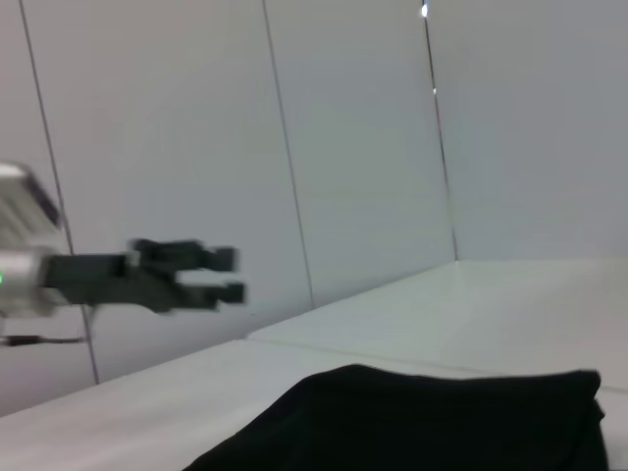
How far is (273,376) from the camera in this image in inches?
28.26

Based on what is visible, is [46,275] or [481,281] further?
[481,281]

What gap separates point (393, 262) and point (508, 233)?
243 millimetres

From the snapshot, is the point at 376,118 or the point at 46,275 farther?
the point at 376,118

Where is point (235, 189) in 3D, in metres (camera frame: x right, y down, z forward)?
(-0.144, -0.082, 1.016)

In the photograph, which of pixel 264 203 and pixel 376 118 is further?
pixel 376 118

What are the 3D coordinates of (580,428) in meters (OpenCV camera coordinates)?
(0.193, 0.141, 0.445)

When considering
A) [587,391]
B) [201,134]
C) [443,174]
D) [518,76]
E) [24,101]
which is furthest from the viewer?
[443,174]

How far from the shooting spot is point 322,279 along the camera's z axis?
1.125 meters

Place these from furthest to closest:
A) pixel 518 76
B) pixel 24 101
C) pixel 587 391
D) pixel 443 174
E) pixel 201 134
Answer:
1. pixel 443 174
2. pixel 518 76
3. pixel 201 134
4. pixel 24 101
5. pixel 587 391

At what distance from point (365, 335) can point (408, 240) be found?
459 mm

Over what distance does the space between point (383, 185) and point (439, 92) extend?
0.255m

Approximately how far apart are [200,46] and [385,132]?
41.9 cm

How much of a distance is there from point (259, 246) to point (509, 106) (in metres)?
0.568

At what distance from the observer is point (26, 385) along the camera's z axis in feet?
2.664

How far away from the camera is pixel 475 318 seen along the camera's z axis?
825mm

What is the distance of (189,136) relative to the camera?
0.968 metres

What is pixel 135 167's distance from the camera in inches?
35.99

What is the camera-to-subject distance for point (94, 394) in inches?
30.52

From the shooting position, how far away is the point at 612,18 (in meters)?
1.006

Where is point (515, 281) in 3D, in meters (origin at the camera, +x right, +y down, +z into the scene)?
(0.338, 0.075, 1.032)

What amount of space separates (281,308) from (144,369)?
262 millimetres

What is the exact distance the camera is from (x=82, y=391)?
2.633 ft
